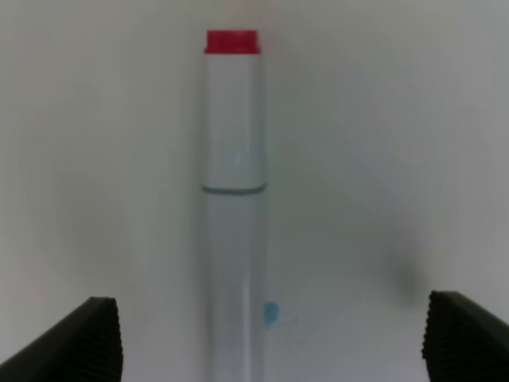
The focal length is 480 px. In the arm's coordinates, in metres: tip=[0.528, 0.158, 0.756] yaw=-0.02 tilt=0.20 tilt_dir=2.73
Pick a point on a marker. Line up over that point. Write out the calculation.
Marker: at (234, 199)
Where the gripper would land: (279, 284)
Gap right in the image ≈ -0.011 m
Gap up in the image ≈ 0.028 m
Image right, in the arm's axes = (cos(yaw), sin(yaw)) = (cos(-0.02), sin(-0.02)) = (1.000, -0.020)
Image up, in the arm's axes = (-sin(yaw), cos(yaw)) = (0.020, 1.000)
Move = gap right × image right + gap up × image up = -0.011 × (1.000, -0.020) + 0.028 × (0.020, 1.000) = (-0.010, 0.028) m
Goal = tip + move = (0.528, 0.158) + (-0.010, 0.028) = (0.518, 0.186) m
Distance to move = √((-0.010)² + 0.028²) = 0.030 m
Lined up before moving (within 0.02 m)? 0.030 ≥ 0.02, so no
